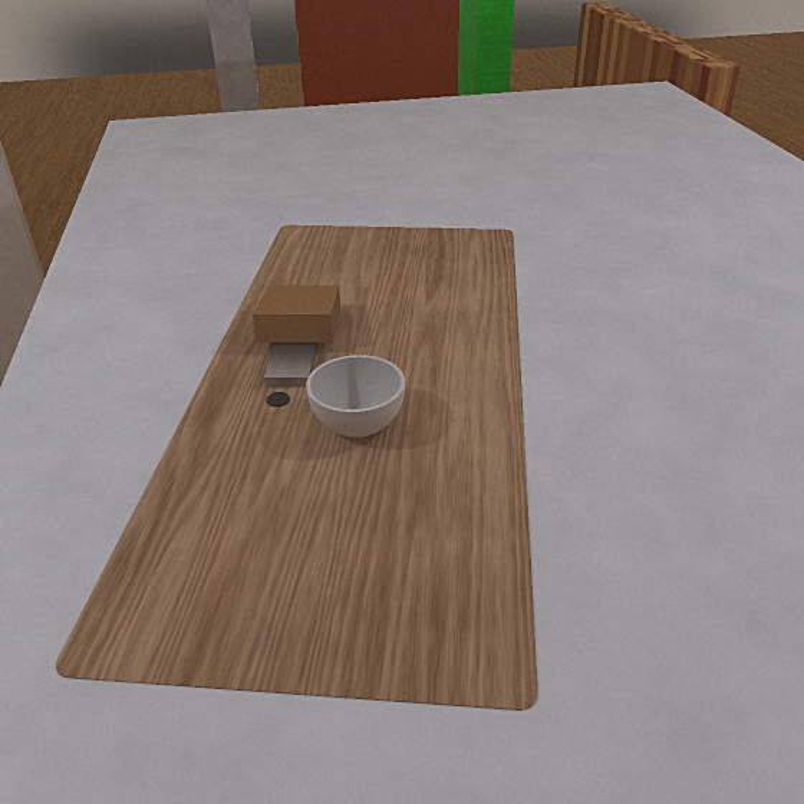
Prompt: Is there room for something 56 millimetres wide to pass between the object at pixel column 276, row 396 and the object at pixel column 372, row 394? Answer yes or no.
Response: No

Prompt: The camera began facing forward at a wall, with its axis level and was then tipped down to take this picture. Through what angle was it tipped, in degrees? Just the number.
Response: 37

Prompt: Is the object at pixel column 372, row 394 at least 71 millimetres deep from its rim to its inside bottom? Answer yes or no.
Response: No

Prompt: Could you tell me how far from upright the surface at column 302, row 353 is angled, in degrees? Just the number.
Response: 90

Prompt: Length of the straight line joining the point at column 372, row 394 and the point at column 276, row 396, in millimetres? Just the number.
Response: 90

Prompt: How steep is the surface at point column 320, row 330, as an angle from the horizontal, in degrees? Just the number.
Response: 81

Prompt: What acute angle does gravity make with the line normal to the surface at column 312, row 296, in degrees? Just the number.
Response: 9

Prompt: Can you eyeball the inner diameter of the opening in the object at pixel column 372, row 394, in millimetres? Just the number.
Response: 78

